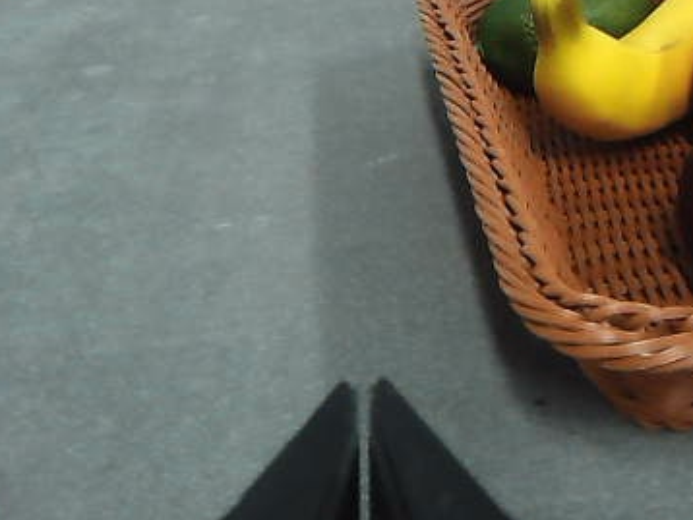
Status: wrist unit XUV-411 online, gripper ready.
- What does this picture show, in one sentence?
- It shows a gripper's dark fingers over a plain grey surface, with part of a brown wicker basket containing yellow and dark green produce-like objects at the right.
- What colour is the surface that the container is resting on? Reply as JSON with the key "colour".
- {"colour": "grey"}
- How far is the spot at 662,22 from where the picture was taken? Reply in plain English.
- Roughly 35.8 cm.
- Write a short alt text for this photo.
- A woven brown basket holding yellow and green items sits on a grey surface, with dark gripper tips at the bottom edge.
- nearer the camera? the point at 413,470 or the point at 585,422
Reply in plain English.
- The point at 413,470, by the look of it.
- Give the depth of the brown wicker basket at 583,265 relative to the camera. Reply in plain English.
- Around 31.0 cm.
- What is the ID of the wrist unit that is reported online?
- XUV-411
